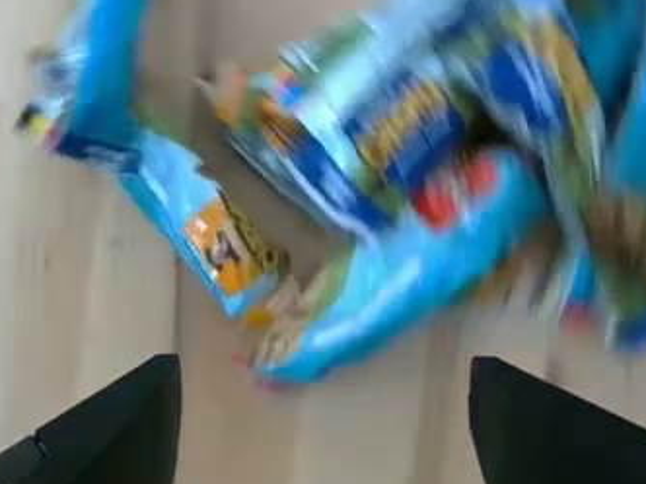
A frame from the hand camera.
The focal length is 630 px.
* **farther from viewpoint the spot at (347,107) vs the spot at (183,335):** the spot at (183,335)
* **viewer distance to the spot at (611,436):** 7.6 centimeters
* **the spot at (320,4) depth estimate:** 24.4 centimeters
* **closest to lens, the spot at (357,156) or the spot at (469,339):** the spot at (357,156)
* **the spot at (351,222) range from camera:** 21.1 centimeters
